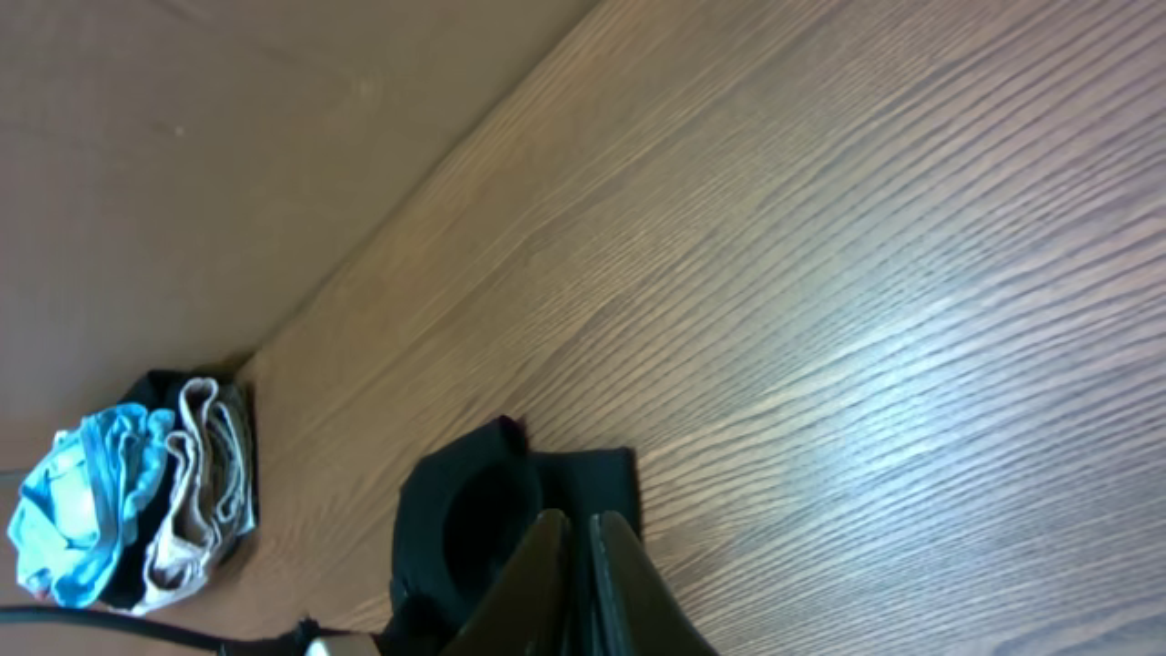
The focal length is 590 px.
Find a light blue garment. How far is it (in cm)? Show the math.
Position in the image: (92, 485)
Endpoints: (42, 593), (126, 405)
Size in the image = √((126 - 42)² + (593 - 405)²) = 206 px
Real size ≈ 23.5 cm
Depth = focal length · real size / size in the image = 590 · 23.5 / 206 = 67.3 cm
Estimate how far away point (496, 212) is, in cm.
56.1
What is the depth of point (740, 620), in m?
0.37
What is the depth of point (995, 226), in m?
0.32
